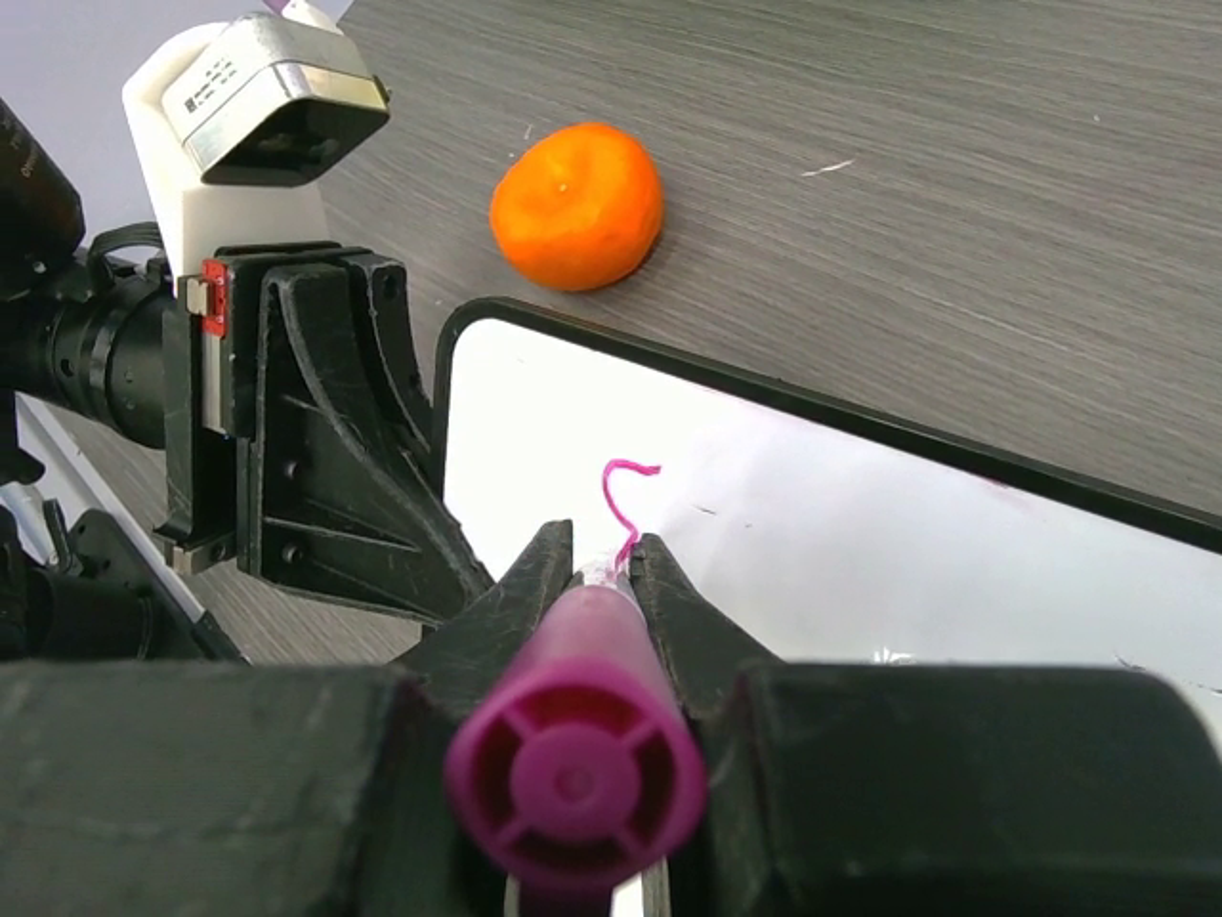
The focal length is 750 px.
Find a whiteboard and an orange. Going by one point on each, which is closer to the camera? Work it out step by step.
Whiteboard: at (850, 549), depth: about 16.8 cm
Orange: at (575, 214), depth: about 33.9 cm
Comparison: 16.8 < 33.9
Closer to the camera: whiteboard
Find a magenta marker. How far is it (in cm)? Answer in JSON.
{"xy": [575, 768], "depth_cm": 5.5}
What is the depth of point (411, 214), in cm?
46.0
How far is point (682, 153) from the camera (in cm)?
39.6
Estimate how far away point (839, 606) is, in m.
0.173
